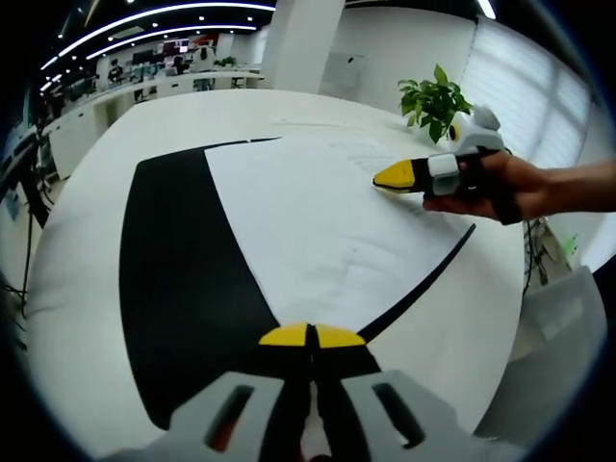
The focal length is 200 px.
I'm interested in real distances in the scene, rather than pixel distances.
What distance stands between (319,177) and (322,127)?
0.879ft

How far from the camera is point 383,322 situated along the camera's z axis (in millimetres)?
137

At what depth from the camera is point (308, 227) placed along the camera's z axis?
18.5cm

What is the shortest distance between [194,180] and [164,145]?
14.8 centimetres

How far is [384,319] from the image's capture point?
0.458ft

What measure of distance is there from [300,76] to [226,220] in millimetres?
2981

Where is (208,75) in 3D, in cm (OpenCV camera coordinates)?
(-110.1, -167.7, 149.3)

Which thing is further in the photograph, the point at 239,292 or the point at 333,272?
the point at 333,272

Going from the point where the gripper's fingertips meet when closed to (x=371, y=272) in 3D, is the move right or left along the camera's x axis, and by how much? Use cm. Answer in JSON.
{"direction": "right", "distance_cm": 4.7}

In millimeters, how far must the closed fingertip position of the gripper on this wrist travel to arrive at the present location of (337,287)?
39

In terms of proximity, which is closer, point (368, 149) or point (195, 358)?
point (195, 358)

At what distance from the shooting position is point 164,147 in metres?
0.249

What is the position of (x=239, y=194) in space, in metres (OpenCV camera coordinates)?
(-0.074, -0.038, 0.200)

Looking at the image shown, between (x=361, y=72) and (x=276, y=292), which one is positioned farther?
(x=361, y=72)

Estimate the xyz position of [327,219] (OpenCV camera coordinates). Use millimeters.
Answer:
(17, -11, 197)

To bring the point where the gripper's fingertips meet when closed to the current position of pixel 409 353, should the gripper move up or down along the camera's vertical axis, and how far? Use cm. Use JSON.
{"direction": "down", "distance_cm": 3.5}

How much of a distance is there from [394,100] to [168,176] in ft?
9.566

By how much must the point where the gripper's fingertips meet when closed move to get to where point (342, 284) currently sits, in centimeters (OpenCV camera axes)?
(2.1, -1.8, 3.4)

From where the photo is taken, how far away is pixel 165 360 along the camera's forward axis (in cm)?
8.2

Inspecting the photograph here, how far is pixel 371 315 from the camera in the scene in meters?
0.136

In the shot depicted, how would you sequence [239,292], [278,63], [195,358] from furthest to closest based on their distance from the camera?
1. [278,63]
2. [239,292]
3. [195,358]

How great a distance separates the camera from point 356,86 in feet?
8.191

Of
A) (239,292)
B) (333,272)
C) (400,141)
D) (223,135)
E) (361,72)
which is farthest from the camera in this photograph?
(361,72)

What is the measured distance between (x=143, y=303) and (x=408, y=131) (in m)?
1.062

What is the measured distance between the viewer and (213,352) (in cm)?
9.8

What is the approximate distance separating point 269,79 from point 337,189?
2863 mm

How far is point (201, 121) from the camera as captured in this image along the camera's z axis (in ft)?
1.147
